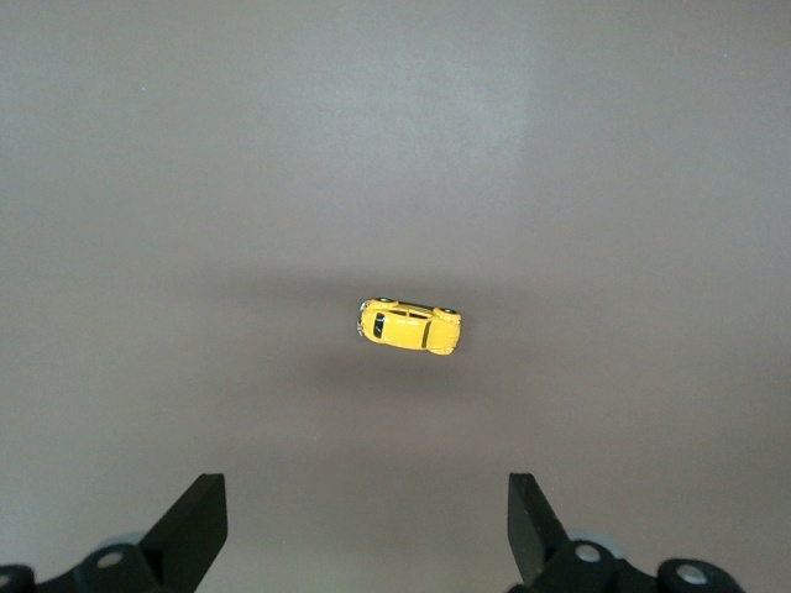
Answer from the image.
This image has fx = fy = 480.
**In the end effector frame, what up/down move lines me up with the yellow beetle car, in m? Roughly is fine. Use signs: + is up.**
0.01

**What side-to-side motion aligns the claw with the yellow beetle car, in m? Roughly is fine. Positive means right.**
0.01

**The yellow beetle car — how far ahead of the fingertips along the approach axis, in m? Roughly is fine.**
0.32

